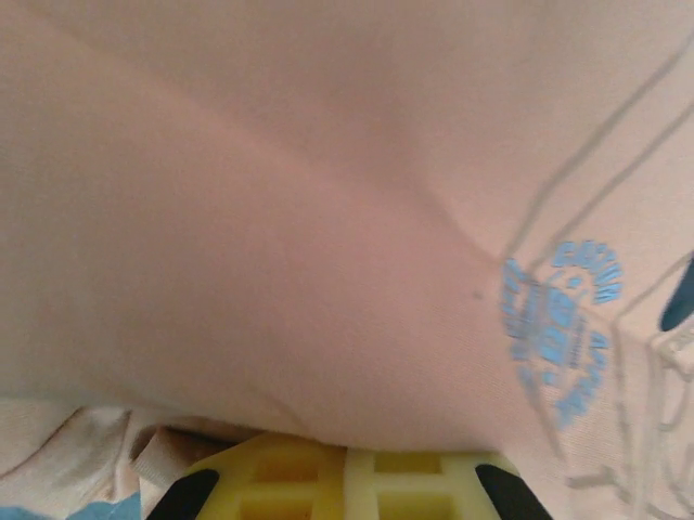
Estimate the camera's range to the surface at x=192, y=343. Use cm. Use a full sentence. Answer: Seen from the camera, the surface at x=192, y=343 lies at a depth of 8.4 cm.
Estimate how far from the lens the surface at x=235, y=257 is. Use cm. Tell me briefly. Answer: The surface at x=235, y=257 is at a depth of 8.0 cm.
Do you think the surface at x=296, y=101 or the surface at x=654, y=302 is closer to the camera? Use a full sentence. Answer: Of the surface at x=296, y=101 and the surface at x=654, y=302, the one in front from the camera's view is the surface at x=296, y=101.
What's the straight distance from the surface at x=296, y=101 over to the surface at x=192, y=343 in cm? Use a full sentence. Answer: The surface at x=296, y=101 and the surface at x=192, y=343 sit about 5.1 cm from each other.
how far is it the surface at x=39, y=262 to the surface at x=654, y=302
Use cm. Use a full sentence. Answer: The distance from the surface at x=39, y=262 to the surface at x=654, y=302 is 14.8 cm.
